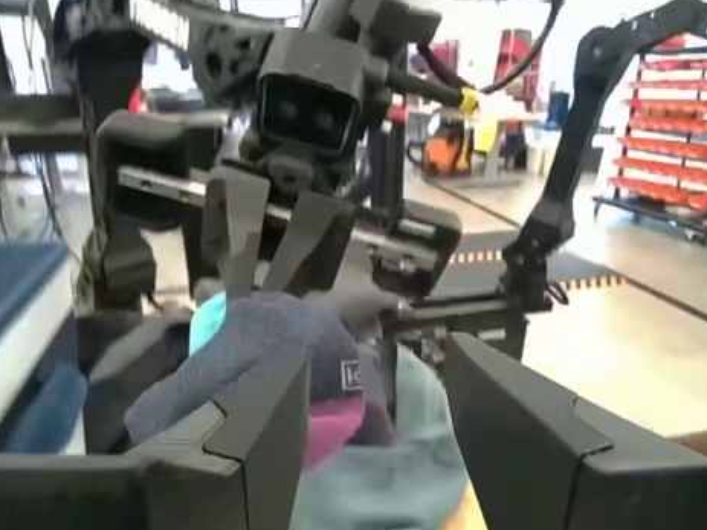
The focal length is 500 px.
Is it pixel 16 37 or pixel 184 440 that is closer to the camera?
pixel 184 440

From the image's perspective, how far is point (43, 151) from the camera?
933 mm

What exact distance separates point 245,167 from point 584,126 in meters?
0.613

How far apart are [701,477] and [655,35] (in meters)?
0.725

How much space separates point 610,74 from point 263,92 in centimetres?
59.7

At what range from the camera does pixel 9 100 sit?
0.908 meters

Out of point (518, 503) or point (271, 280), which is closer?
point (518, 503)

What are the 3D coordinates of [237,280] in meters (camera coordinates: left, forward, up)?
(0.053, 0.224, -0.007)

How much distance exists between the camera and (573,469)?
6.1cm

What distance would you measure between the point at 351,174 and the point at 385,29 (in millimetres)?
80

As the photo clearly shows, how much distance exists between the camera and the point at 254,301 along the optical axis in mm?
197

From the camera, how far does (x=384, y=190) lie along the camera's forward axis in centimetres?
65.8

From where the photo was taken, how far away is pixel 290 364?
8.7 cm

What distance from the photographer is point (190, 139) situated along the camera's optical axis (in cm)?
25.1

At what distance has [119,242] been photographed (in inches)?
22.56

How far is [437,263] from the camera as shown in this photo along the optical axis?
273 mm

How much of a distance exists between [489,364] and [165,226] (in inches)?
9.37

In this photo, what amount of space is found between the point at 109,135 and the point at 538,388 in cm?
23.2

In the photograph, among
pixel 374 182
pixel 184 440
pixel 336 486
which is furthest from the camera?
pixel 374 182

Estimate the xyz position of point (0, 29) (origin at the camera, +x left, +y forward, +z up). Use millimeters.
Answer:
(661, 903, 441)

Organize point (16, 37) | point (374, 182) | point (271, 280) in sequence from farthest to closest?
point (16, 37)
point (374, 182)
point (271, 280)

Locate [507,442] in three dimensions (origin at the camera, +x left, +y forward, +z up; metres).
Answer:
(-0.024, 0.078, -0.028)

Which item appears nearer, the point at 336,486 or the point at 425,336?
the point at 336,486
